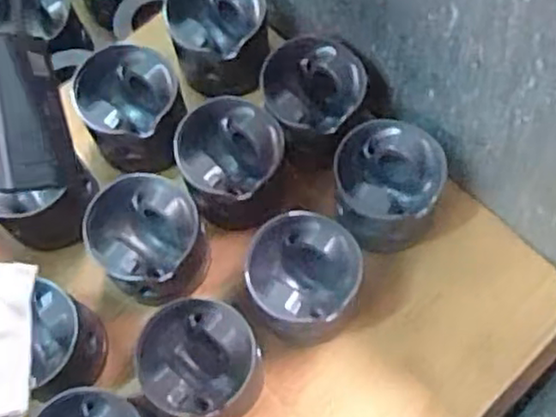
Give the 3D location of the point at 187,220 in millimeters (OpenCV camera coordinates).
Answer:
(-71, 11, 550)

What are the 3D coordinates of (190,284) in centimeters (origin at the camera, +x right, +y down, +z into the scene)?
(-7.5, 6.7, 58.7)

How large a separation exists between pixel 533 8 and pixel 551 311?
0.844ft

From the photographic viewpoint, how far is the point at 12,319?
0.34 m

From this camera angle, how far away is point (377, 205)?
0.54m

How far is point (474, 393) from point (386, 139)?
21.9 centimetres

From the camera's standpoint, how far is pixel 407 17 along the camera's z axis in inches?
20.34

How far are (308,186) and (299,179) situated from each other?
0.01 meters

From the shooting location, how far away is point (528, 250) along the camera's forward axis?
57.7 cm

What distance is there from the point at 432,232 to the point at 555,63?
208 millimetres

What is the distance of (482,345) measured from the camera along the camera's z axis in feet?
1.80

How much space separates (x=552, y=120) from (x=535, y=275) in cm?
15.8

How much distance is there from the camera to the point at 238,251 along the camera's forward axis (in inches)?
23.90

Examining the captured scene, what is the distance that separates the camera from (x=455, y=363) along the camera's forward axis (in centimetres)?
54.4

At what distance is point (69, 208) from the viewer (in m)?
0.61

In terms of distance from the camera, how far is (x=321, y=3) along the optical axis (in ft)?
1.96

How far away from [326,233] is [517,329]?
0.589 ft

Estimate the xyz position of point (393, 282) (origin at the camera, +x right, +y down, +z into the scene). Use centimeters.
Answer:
(10.1, 6.6, 58.6)
